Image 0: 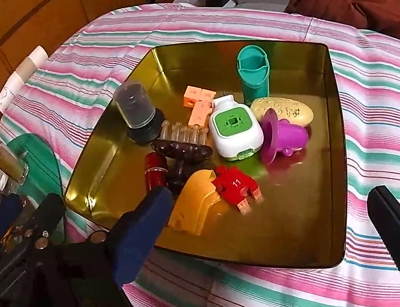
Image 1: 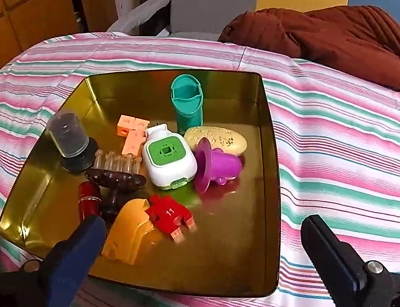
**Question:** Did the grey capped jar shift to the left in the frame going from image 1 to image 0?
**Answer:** No.

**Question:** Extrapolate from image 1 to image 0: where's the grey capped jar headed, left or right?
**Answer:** Right.

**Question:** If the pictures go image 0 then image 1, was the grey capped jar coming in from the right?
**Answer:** Yes.

